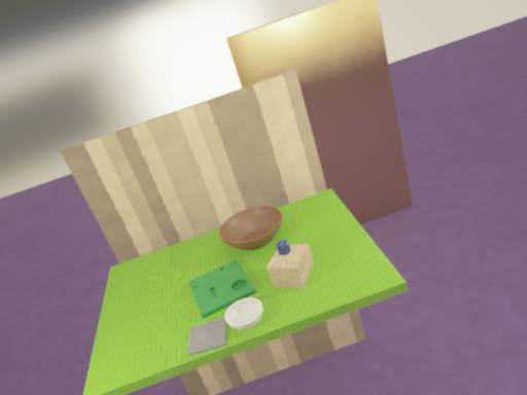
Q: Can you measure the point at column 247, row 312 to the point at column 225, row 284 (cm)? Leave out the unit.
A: 13.7
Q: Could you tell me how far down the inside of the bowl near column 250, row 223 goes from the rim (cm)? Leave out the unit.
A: 5.8
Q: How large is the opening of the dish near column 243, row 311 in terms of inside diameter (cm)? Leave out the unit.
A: 8.3
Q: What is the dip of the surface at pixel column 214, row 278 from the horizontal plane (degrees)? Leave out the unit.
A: 0
